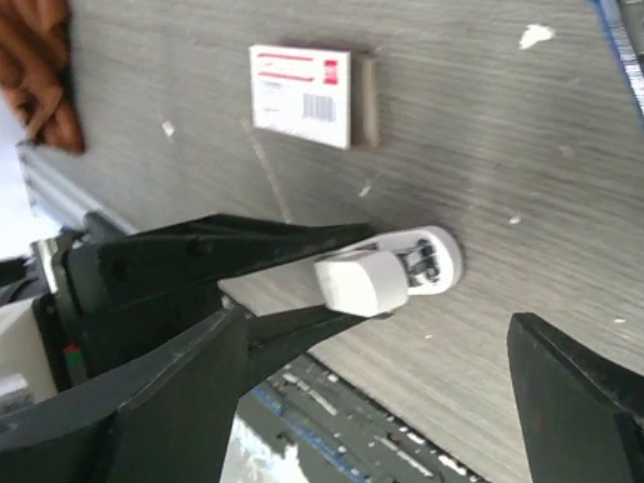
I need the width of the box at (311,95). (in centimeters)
About 3.8 centimetres
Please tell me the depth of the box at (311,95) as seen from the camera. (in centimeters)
About 24.3 centimetres
